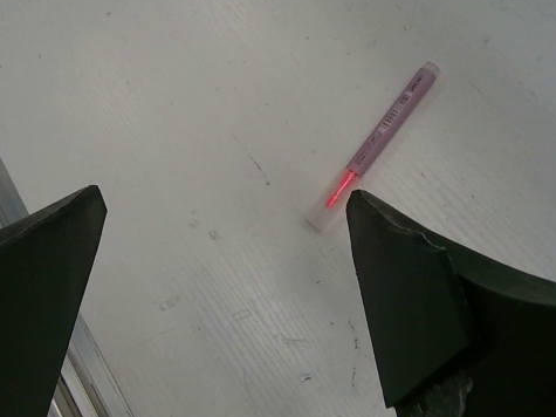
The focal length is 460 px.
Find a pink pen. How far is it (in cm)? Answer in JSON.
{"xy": [333, 200], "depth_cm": 27.2}
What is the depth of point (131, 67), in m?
0.337
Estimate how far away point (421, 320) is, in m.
0.090
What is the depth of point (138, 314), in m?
0.295
